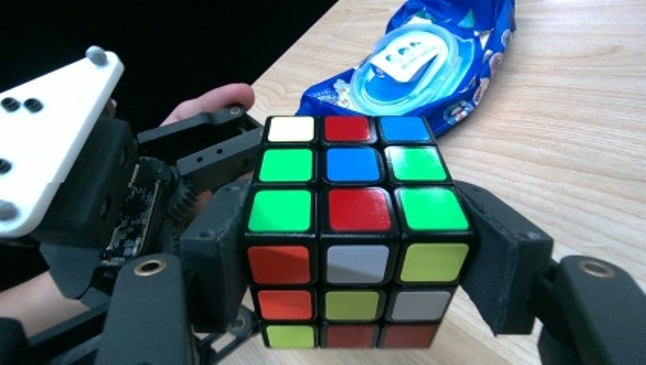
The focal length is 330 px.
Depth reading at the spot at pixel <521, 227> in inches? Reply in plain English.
The depth is 2.8 inches.
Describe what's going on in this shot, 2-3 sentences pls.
A black gripper is holding a scrambled puzzle cube with colored stickers above a light wooden table. Behind it lies a shiny blue package with a translucent pale-blue lid, and to the left there's part of a person's hand next to black mechanical parts and a white plate. The upper left background is black.
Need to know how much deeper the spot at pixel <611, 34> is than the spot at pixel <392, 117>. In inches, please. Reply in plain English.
About 4.4 inches further away.
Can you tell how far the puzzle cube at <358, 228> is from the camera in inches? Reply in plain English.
It's 3.1 inches away.
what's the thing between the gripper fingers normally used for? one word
Puzzle-solving
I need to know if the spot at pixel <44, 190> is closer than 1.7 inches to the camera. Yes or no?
no
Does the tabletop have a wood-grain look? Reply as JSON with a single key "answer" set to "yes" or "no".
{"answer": "yes"}
